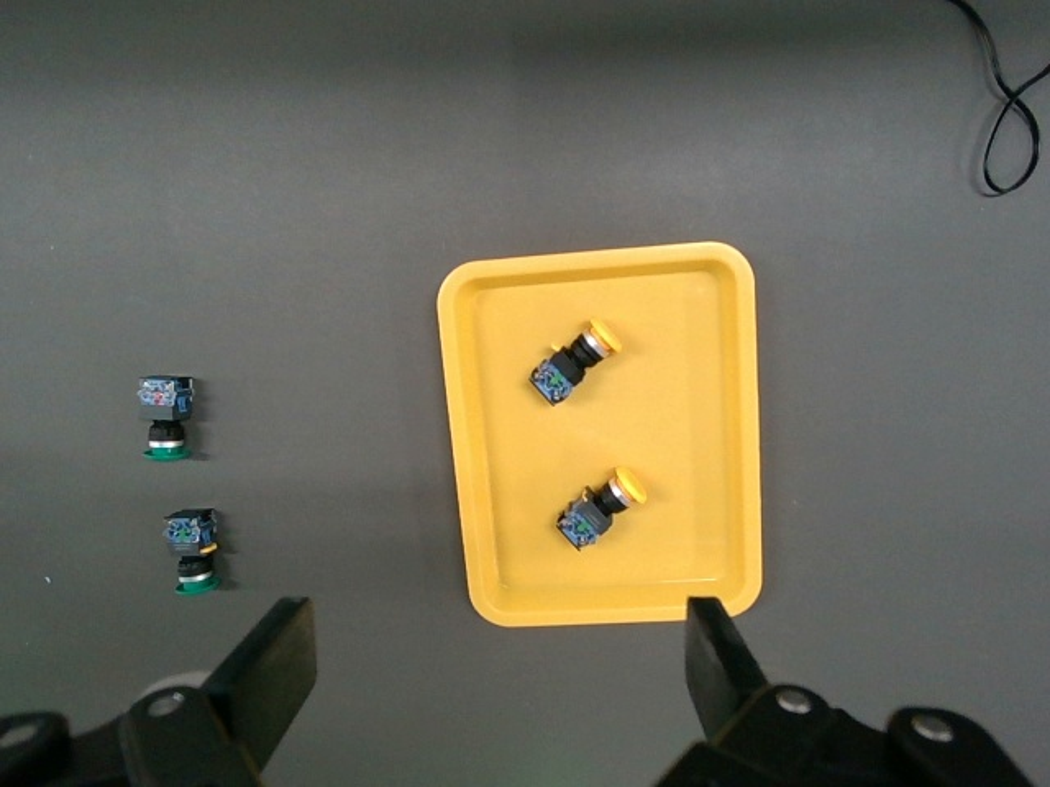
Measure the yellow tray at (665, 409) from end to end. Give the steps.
Real span ≈ 33.2 cm
Edge pixels: (592, 253), (622, 620)
Apparent span = √((622 − 592)² + (620 − 253)²) = 368 px
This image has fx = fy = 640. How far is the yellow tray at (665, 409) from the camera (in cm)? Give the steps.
Depth = focal length × real span / apparent span = 640 × 33.2 / 368 = 57.7 cm
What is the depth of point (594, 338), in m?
0.531
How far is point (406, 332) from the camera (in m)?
0.582
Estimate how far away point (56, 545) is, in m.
0.650
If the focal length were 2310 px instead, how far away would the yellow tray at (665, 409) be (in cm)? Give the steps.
Depth = focal length × real span / apparent span = 2310 × 33.2 / 368 = 208.4 cm
